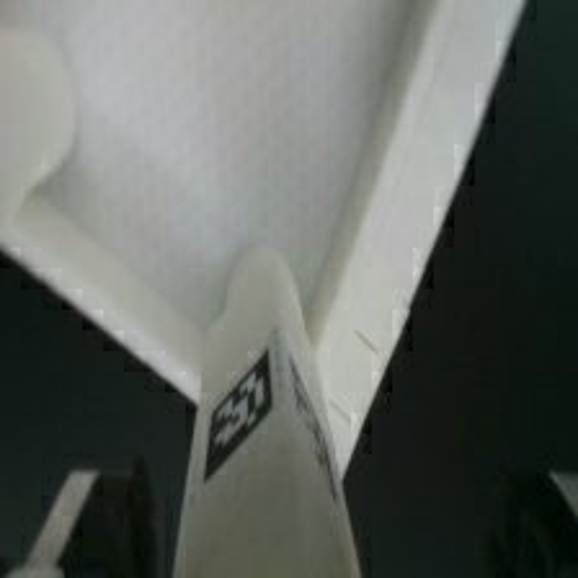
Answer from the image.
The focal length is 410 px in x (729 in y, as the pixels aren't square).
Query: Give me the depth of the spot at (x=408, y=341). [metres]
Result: 0.200
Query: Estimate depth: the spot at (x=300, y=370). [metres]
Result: 0.120
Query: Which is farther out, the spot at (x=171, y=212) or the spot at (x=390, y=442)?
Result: spot at (x=390, y=442)
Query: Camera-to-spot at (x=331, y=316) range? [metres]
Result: 0.163
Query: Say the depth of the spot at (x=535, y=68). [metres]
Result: 0.183
